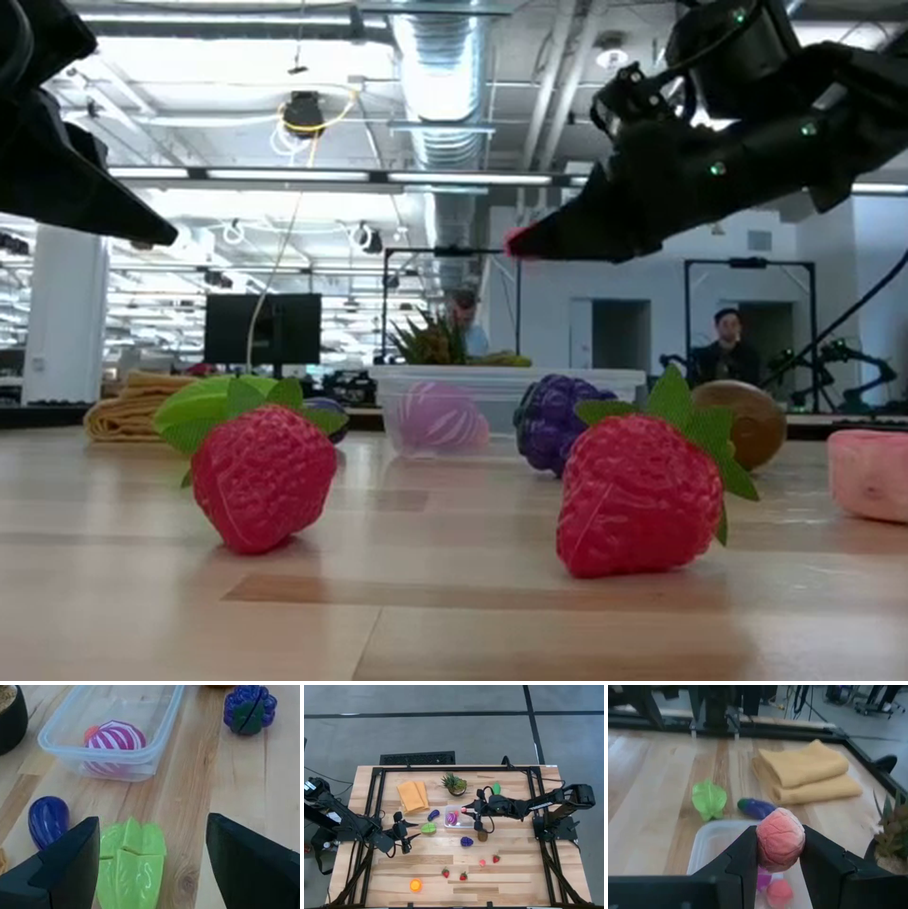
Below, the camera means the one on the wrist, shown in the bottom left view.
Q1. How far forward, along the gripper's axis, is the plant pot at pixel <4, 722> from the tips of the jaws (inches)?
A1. 9in

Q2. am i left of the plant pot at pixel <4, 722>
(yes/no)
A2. no

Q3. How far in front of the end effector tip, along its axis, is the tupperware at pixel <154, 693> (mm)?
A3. 319mm

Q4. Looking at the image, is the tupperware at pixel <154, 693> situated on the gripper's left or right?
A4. right

